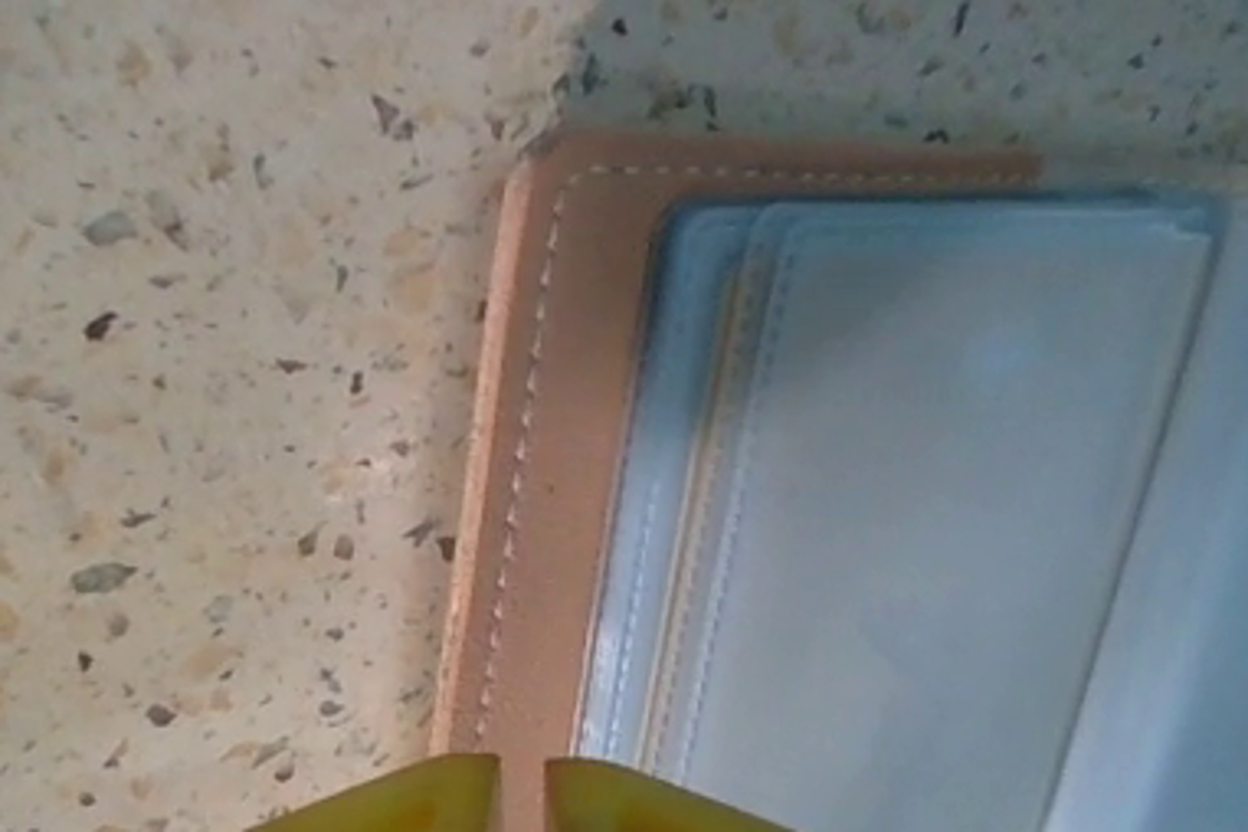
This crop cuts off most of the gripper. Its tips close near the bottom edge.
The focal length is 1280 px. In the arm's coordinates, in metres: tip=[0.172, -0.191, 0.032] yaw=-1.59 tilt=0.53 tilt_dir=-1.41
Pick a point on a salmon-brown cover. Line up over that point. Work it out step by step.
Salmon-brown cover: pixel (538, 460)
Where the gripper would land: (389, 663)
Offset right in the picture ≈ 0.013 m
Offset up in the picture ≈ 0.019 m
Picture right, in the arm's axes = (cos(yaw), sin(yaw)) = (cos(-1.59), sin(-1.59)) = (-0.019, -1.000)
Picture up, in the arm's axes = (-sin(yaw), cos(yaw)) = (1.000, -0.019)
Move = offset right × picture right + offset up × picture up = 0.013 × (-0.019, -1.000) + 0.019 × (1.000, -0.019) = (0.019, -0.013) m
Goal = tip + move = (0.172, -0.191) + (0.019, -0.013) = (0.191, -0.204) m
Distance to move = √(0.019² + (-0.013)²) = 0.023 m
Lined up before moving (within 0.02 m)? 0.023 ≥ 0.02, so no
